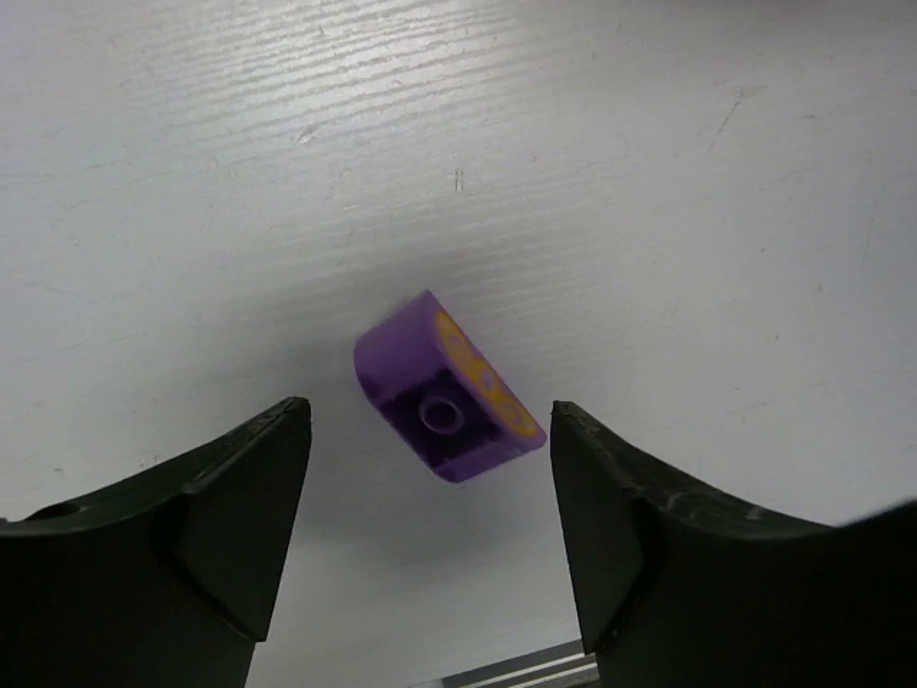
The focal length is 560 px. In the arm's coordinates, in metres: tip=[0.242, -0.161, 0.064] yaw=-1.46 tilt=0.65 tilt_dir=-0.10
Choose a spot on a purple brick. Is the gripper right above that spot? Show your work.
Purple brick: pixel (424, 376)
Going straight down, the gripper lands at: (419, 386)
Gap right in the image ≈ 0.001 m
Gap up in the image ≈ 0.003 m
Image right, in the arm's axes = (cos(yaw), sin(yaw)) = (cos(-1.46), sin(-1.46)) = (0.111, -0.994)
Image up, in the arm's axes = (-sin(yaw), cos(yaw)) = (0.994, 0.111)
Move = gap right · image right + gap up · image up = 0.001 · (0.111, -0.994) + 0.003 · (0.994, 0.111) = (0.003, -0.001) m
New position = tip + move = (0.242, -0.161) + (0.003, -0.001) = (0.245, -0.162) m
Length of the move = √(0.003² + (-0.001)²) = 0.003 m
Lined up (within 0.02 m)? 0.003 < 0.02, so yes
